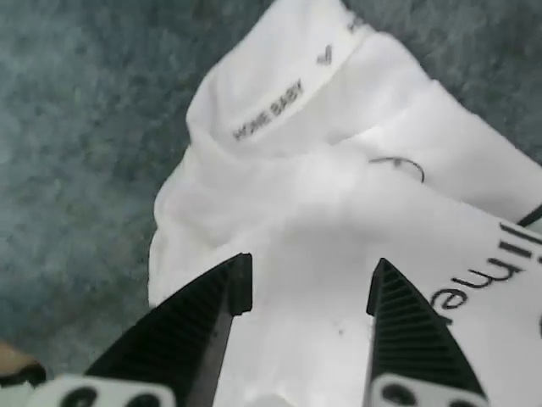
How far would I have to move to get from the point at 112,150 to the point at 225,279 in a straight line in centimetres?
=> Approximately 6.9 centimetres
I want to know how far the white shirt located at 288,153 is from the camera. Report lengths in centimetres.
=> Approximately 13.2 centimetres
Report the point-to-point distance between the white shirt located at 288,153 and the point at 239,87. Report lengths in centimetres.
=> Approximately 2.8 centimetres
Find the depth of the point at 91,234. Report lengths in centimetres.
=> Approximately 15.6 centimetres
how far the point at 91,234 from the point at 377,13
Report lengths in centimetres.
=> Approximately 13.5 centimetres
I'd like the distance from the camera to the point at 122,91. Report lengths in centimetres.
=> Approximately 13.6 centimetres
